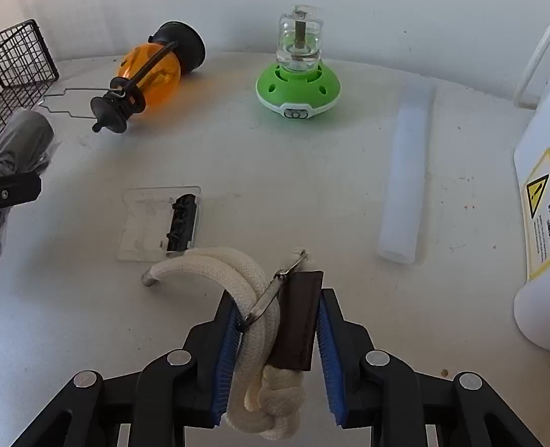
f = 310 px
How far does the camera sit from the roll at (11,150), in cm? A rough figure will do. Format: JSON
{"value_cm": 14}
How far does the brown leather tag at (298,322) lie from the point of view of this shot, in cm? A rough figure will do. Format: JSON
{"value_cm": 11}
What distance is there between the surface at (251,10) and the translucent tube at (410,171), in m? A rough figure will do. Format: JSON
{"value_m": 0.21}
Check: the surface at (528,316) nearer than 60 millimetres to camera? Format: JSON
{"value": false}
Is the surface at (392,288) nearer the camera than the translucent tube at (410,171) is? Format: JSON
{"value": true}
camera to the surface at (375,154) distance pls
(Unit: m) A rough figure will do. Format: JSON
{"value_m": 0.21}
